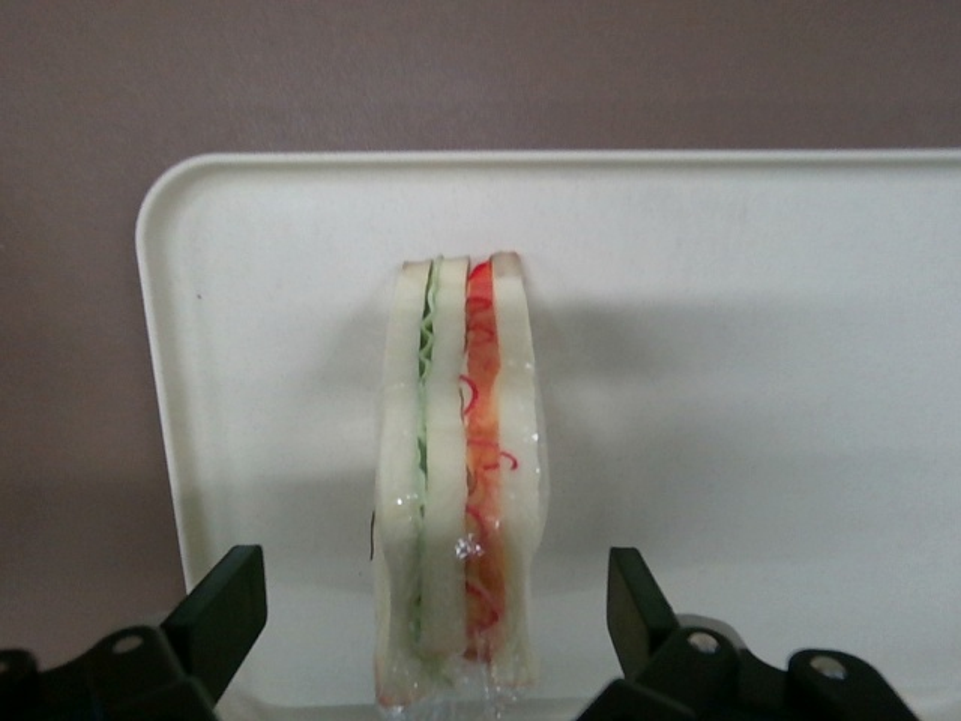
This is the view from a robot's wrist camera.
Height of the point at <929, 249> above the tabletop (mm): 0
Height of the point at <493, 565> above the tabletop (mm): 92
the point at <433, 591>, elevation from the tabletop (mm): 95
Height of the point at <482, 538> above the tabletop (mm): 89
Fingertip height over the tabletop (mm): 88
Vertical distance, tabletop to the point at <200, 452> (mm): 0
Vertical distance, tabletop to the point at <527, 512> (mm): 84
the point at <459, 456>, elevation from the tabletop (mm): 74
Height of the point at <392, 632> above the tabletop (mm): 101
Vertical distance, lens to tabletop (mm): 235
